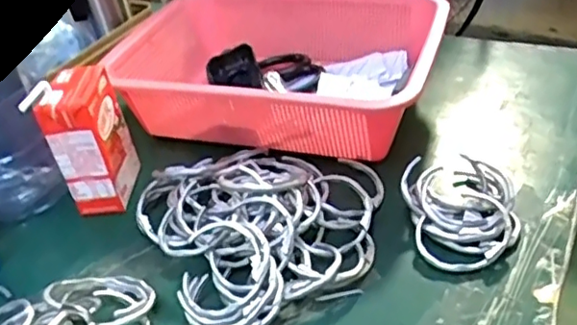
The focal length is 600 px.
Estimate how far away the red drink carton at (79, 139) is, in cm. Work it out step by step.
Opposite edges: (55, 76), (123, 212)
Physical size ≈ 12.6 cm
Size in the image = √((123 - 55)² + (212 - 76)²) = 152 px
Distance from the camera = focal length × physical size / size in the image = 600 × 12.6 / 152 = 49.7 cm
